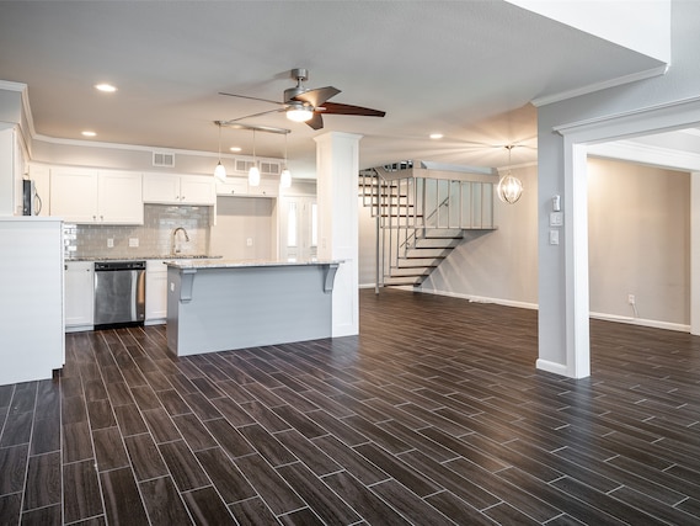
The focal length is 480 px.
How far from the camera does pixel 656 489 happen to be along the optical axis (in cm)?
231

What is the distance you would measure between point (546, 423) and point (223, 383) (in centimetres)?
248

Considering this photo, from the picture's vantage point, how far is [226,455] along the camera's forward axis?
2.63 m

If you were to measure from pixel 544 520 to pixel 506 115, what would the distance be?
4042 mm

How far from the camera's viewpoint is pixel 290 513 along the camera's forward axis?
6.81ft

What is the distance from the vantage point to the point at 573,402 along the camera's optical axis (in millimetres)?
3535

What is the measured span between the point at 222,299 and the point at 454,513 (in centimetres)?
361

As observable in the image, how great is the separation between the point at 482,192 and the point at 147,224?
6038 mm

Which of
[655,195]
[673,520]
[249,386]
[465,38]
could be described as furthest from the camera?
[655,195]

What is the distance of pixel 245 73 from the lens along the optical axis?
3.69 m

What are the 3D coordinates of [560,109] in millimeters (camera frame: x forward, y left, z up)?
(4221, -1851, 1354)

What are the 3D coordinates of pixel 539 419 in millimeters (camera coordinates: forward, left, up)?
(3189, -1260, -1040)

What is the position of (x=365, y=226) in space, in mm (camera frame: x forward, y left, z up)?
(11521, -383, 891)

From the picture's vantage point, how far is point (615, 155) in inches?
176

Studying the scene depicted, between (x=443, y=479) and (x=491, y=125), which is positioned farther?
(x=491, y=125)

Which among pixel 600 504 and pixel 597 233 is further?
pixel 597 233

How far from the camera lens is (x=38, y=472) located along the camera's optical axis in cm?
241

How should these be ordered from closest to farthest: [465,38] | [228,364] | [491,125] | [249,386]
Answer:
1. [465,38]
2. [249,386]
3. [228,364]
4. [491,125]

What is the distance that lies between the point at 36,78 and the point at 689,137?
22.0 feet

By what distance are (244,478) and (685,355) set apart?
4.78 metres

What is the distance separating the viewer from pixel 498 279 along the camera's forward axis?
917 centimetres

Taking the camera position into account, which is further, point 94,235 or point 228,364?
point 94,235

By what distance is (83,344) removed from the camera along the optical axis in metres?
5.40
